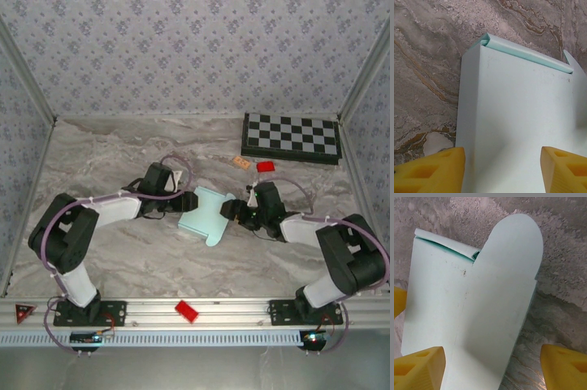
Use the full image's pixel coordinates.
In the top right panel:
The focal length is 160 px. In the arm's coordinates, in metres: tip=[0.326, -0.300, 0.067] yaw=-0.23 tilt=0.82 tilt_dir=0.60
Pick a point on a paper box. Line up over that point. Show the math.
Paper box: at (522, 109)
Spot straight below the gripper: (493, 153)
Offset right in the image ≈ 0.025 m
Offset up in the image ≈ 0.029 m
Image right, in the arm's axes = (cos(yaw), sin(yaw)) = (cos(-0.23), sin(-0.23)) = (0.974, -0.228)
Image up, in the arm's axes = (-sin(yaw), cos(yaw)) = (0.228, 0.974)
Move = offset right × image right + offset up × image up = 0.025 × (0.974, -0.228) + 0.029 × (0.228, 0.974) = (0.031, 0.023) m
New position = tip + move = (0.326, -0.300) + (0.031, 0.023) = (0.357, -0.277) m
Distance to move = √(0.031² + 0.023²) = 0.039 m
Lined up already (within 0.02 m)? 0.039 ≥ 0.02, so no
